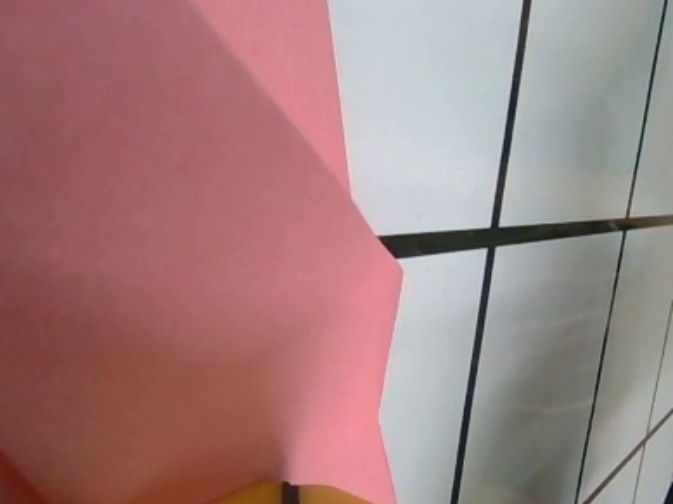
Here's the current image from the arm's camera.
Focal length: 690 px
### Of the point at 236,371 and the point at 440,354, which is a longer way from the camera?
The point at 440,354

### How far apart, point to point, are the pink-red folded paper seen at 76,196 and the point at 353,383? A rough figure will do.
2 inches

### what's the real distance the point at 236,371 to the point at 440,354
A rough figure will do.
2 inches

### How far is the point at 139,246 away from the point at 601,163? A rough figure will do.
6 inches

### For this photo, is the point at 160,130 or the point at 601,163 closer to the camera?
The point at 160,130

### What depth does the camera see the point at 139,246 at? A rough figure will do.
3 inches

